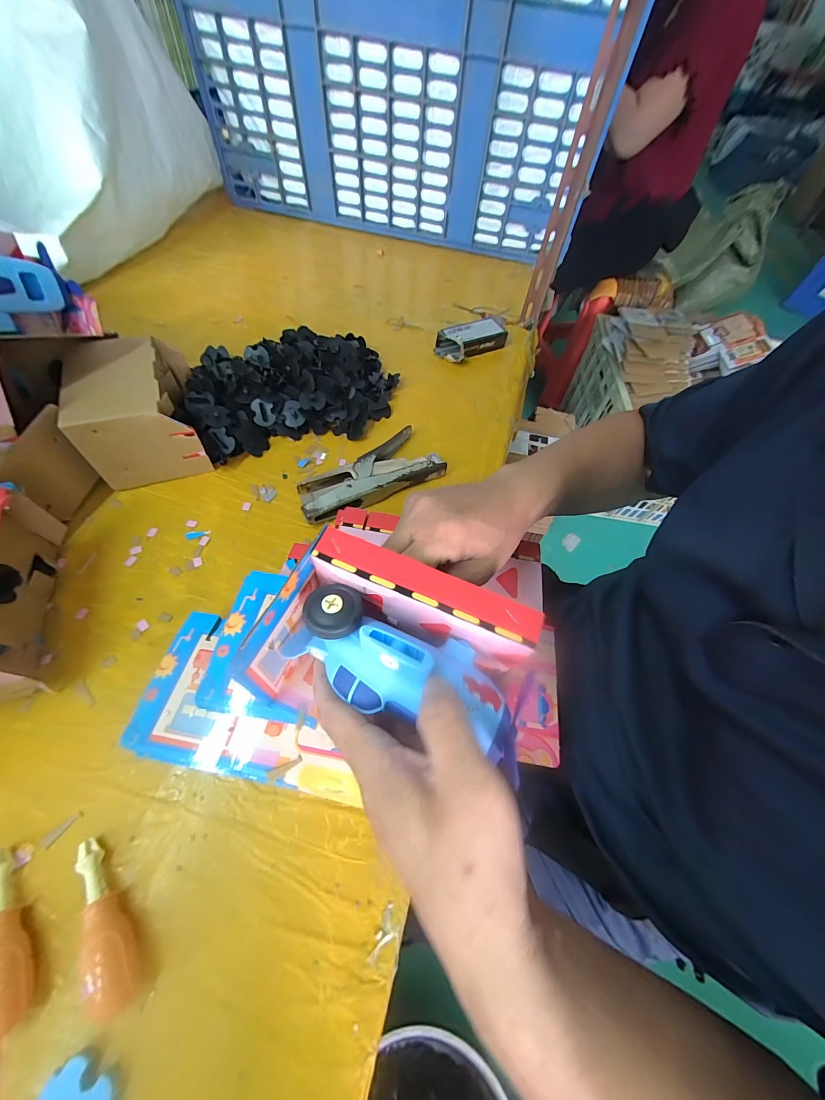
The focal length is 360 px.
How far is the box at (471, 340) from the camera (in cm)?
60.5
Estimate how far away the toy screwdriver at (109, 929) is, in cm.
23.1
